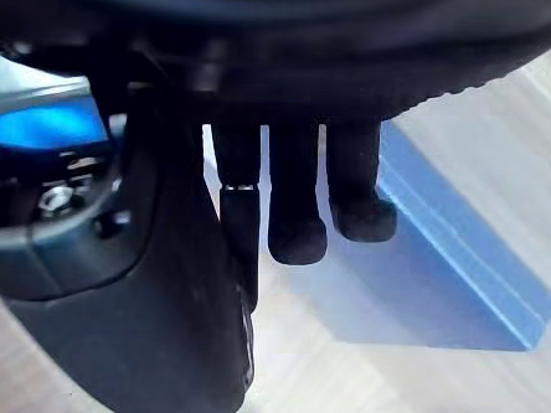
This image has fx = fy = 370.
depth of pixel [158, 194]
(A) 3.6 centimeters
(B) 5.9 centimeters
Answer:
(B) 5.9 centimeters
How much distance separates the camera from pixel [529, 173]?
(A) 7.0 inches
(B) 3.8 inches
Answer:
(A) 7.0 inches
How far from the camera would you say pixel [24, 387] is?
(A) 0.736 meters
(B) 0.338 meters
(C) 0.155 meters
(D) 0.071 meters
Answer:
(B) 0.338 meters
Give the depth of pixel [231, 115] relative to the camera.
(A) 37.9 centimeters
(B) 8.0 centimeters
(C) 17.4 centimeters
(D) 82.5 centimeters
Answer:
(B) 8.0 centimeters
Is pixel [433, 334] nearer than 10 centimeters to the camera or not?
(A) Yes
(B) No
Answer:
(B) No
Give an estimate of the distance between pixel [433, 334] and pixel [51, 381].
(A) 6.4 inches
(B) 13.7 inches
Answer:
(B) 13.7 inches
